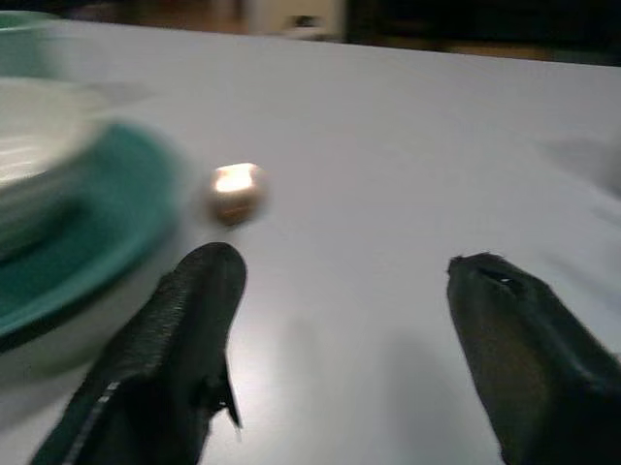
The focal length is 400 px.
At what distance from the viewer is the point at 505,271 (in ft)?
0.269

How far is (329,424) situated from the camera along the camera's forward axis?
0.143 m

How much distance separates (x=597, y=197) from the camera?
279mm

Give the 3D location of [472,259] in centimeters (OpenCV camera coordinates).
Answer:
(3.7, 0.6, 9.3)

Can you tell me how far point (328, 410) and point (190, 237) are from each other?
0.117m

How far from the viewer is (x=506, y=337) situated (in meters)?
0.073

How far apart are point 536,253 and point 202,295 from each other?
21.5cm

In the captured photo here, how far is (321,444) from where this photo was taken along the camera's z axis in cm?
13.7

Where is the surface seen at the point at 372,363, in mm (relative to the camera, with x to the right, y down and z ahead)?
(24, 53, 161)

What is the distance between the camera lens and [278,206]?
0.238 m

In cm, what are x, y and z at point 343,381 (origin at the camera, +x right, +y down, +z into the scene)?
(1.1, 5.8, 15.6)

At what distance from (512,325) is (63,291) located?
14.0 cm

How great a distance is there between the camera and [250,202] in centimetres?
23.5

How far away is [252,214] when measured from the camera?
23.1 centimetres

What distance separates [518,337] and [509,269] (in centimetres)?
1.7

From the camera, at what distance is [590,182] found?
294mm
